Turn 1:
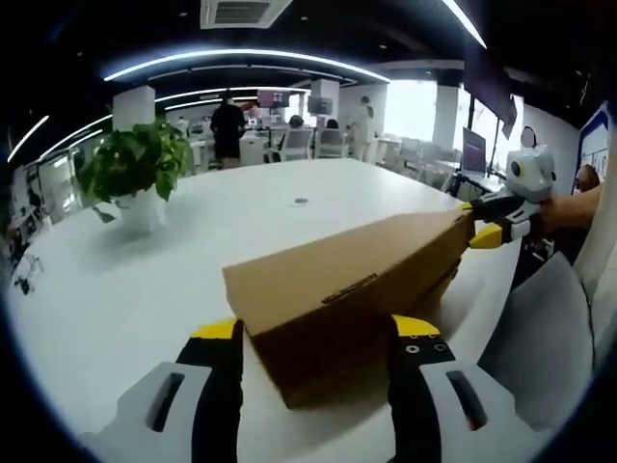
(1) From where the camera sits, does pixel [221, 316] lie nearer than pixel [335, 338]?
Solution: No.
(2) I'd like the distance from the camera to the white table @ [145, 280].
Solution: 28.5 centimeters.
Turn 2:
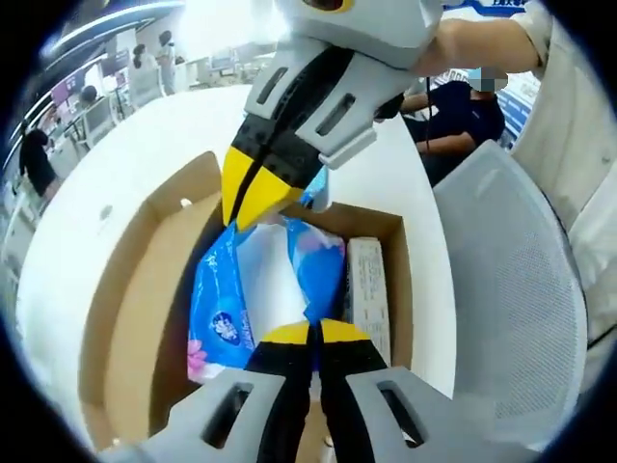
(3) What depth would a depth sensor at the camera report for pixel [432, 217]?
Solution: 29.1 centimeters.
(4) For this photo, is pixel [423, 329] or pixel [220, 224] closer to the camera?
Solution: Pixel [220, 224].
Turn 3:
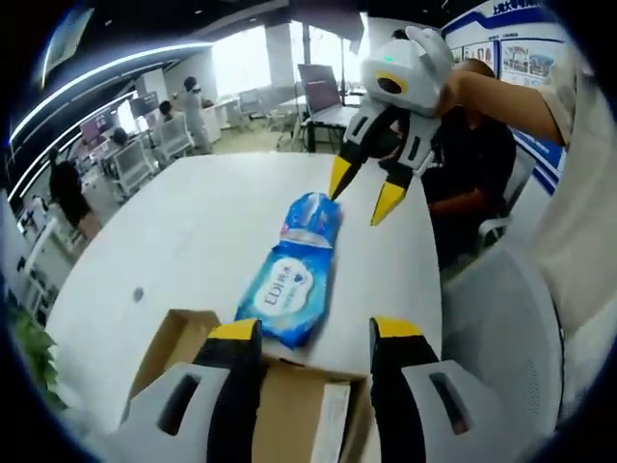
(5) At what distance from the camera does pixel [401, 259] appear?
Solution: 36.2 centimeters.
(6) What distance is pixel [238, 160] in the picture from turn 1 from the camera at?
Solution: 267.3 centimeters.
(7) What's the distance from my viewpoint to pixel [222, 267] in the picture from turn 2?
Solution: 10.9 centimeters.
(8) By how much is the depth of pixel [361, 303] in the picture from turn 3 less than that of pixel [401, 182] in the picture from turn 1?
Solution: 61.2 centimeters.
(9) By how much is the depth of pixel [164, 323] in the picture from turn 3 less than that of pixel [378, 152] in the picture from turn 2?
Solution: 14.6 centimeters.
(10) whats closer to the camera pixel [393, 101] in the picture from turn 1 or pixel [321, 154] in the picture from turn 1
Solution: Pixel [321, 154] in the picture from turn 1.
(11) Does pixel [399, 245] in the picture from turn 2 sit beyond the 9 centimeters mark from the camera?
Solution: Yes.
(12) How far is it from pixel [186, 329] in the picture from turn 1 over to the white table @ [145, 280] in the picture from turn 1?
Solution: 16.7 centimeters.
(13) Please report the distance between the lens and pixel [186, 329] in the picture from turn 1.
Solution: 22.4 centimeters.
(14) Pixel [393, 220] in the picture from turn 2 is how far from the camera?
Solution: 16.1 centimeters.
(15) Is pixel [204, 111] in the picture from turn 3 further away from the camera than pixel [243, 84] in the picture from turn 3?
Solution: No.
